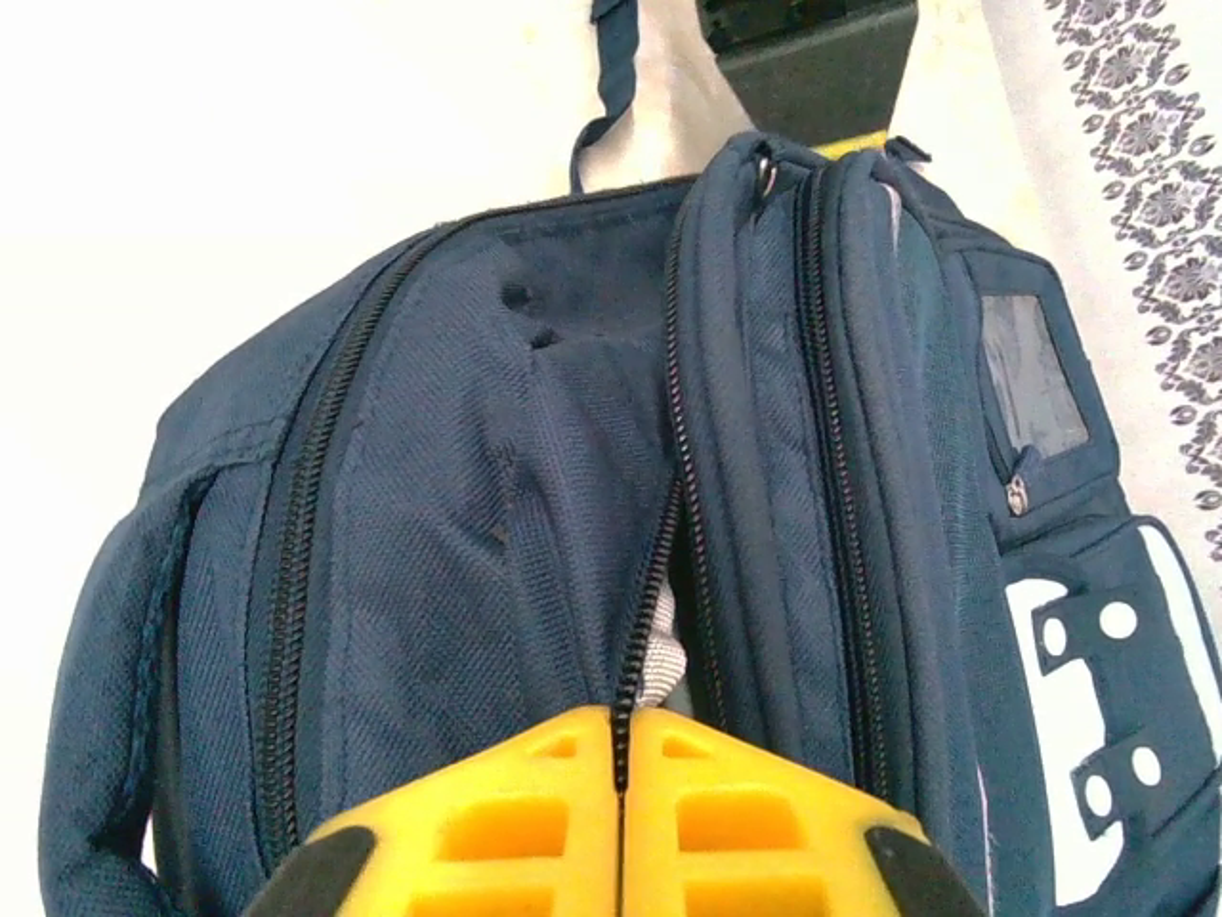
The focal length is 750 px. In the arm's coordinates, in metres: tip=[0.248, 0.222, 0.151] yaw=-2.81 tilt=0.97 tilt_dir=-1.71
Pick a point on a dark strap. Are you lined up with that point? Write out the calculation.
Dark strap: at (613, 94)
Where the gripper would land if it went straight down: (326, 757)
Gap right in the picture ~ 0.087 m
Gap up in the picture ~ 0.279 m
Picture right, in the arm's axes = (cos(yaw), sin(yaw)) = (cos(-2.81), sin(-2.81)) = (-0.946, -0.326)
Picture up, in the arm's axes = (-sin(yaw), cos(yaw)) = (0.326, -0.946)
Move = gap right * picture right + gap up * picture up = 0.087 * (-0.946, -0.326) + 0.279 * (0.326, -0.946) = (0.009, -0.292) m
Goal = tip + move = (0.248, 0.222) + (0.009, -0.292) = (0.257, -0.070) m
Distance to move = sqrt(0.009**2 + (-0.292)**2) = 0.292 m
Lined up (within 0.02 m)? 0.292 >= 0.02, so no
